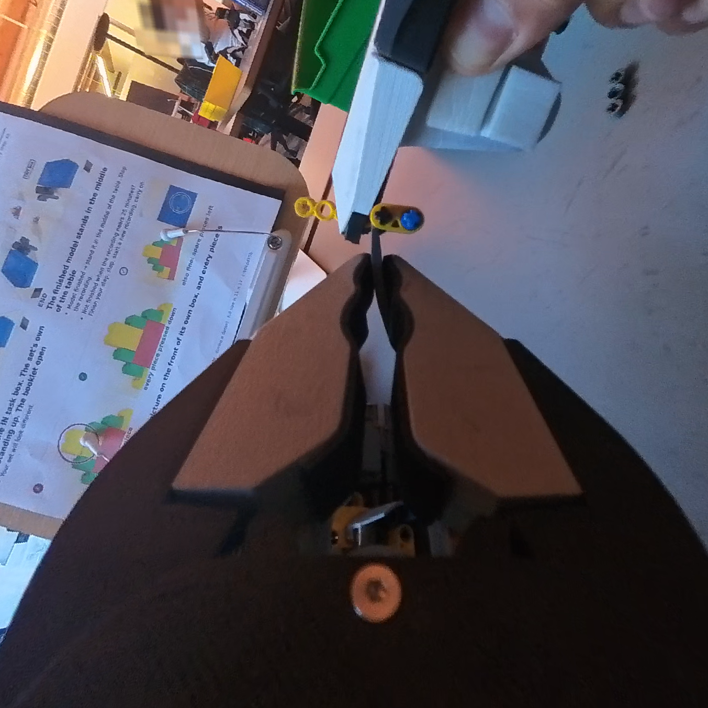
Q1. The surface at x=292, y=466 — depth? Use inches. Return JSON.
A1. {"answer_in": 2.8}

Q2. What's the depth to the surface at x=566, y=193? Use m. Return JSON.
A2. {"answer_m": 0.181}

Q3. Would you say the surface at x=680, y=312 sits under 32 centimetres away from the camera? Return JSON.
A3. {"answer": true}

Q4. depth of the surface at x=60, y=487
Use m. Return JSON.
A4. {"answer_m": 0.351}

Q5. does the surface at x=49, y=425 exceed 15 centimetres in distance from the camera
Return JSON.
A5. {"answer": true}

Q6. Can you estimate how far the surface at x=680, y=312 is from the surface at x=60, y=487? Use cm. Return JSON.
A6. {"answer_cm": 40.9}

